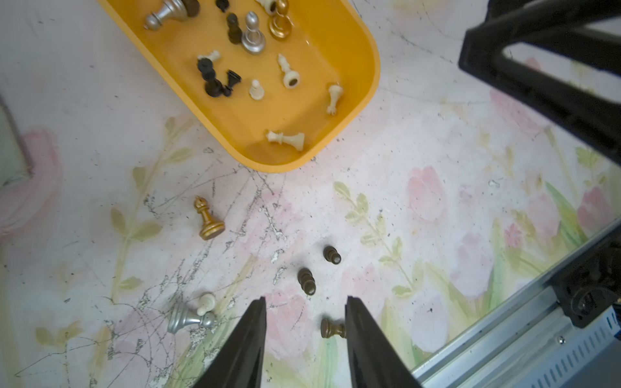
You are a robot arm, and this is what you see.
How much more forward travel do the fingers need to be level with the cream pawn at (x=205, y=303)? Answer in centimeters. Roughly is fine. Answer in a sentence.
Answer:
Looking down the gripper's axis, the fingertips are behind the cream pawn at (x=205, y=303) by 8 centimeters.
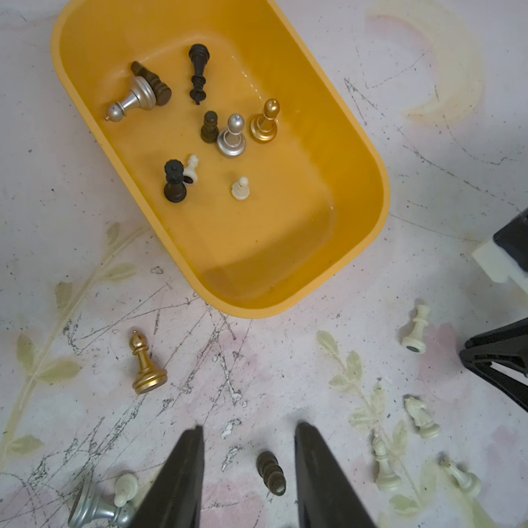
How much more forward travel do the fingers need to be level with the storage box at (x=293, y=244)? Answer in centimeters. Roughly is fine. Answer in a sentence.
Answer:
Looking down the gripper's axis, the fingertips are behind the storage box at (x=293, y=244) by 20 centimeters.
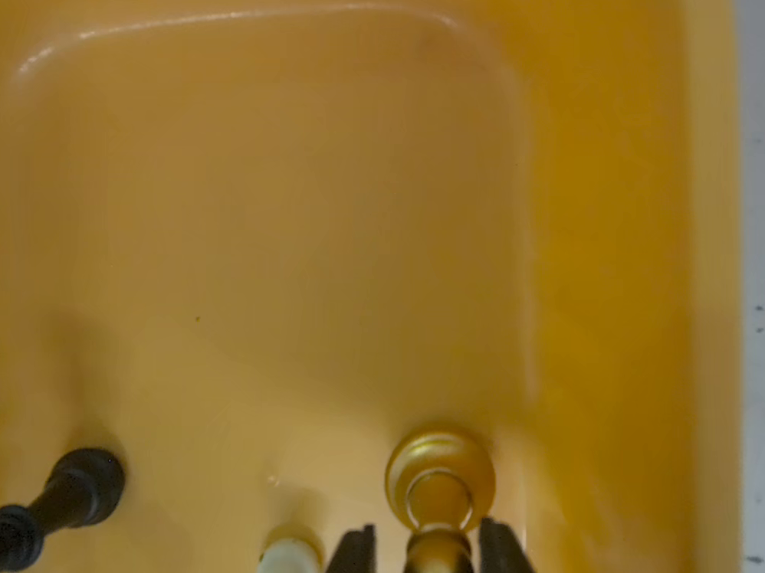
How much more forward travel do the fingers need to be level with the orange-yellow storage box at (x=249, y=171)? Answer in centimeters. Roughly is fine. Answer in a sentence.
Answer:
Looking down the gripper's axis, the fingertips are behind the orange-yellow storage box at (x=249, y=171) by 6 centimeters.
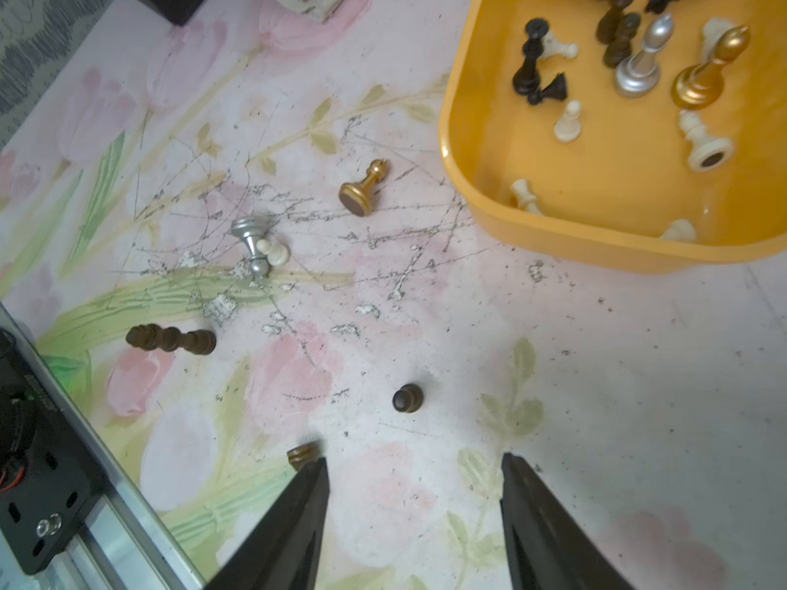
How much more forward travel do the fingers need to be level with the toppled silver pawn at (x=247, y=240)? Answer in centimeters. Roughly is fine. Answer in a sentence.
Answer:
Looking down the gripper's axis, the fingertips are behind the toppled silver pawn at (x=247, y=240) by 16 centimeters.
